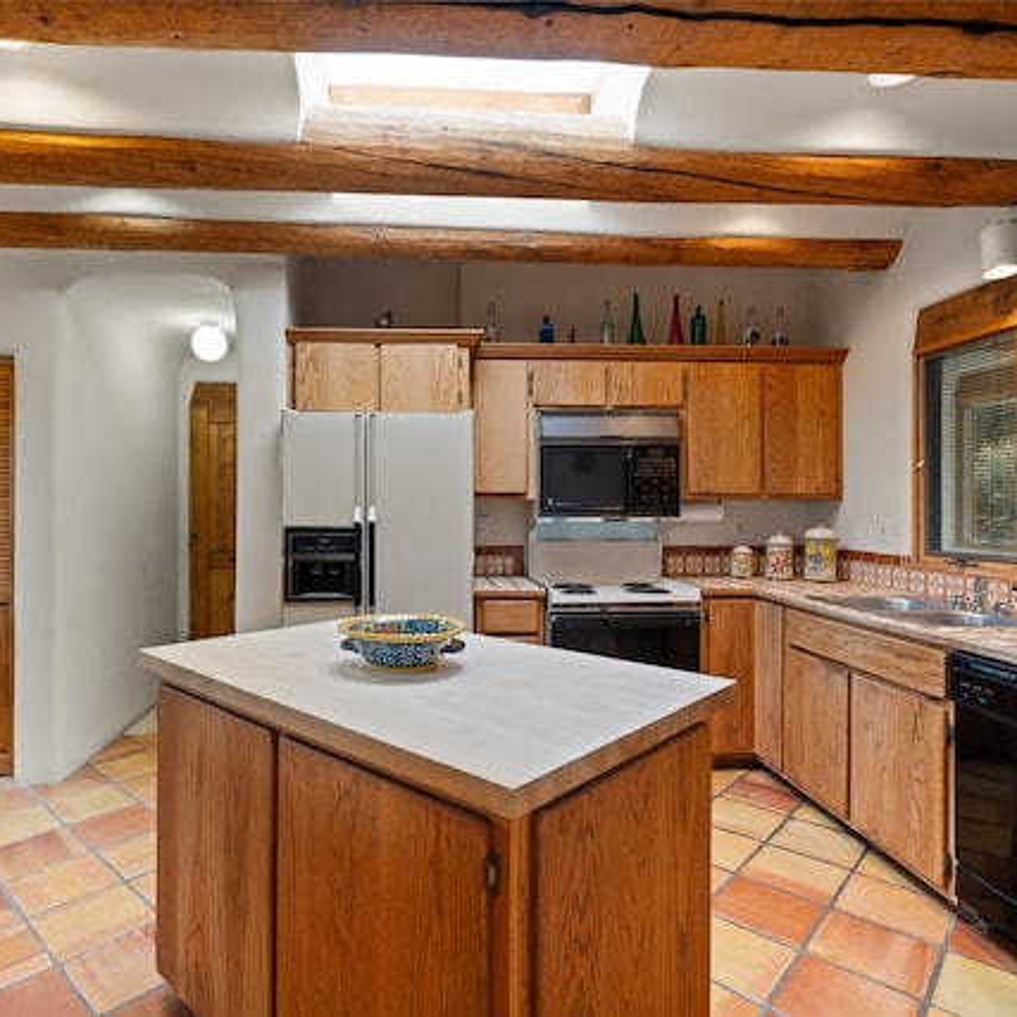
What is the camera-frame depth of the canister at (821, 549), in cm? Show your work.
Edges: (820, 524), (819, 582)
True size across the view ~ 31.6 cm
Size in pixels = sqrt((820 - 819)**2 + (582 - 524)**2) = 58 px
Focal length ~ 670 px
Distance = focal length * true size / size in pixels = 670 * 31.6 / 58 = 365.0 cm
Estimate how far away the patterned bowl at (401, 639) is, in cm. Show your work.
Edges: (340, 642), (464, 642)
True size across the view ~ 28.9 cm
Size in pixels = 464 - 340 = 124 px
Distance = focal length * true size / size in pixels = 670 * 28.9 / 124 = 156.2 cm
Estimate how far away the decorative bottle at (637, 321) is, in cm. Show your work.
Edges: (636, 292), (636, 343)
True size across the view ~ 29.9 cm
Size in pixels = 343 - 292 = 51 px
Distance = focal length * true size / size in pixels = 670 * 29.9 / 51 = 392.8 cm
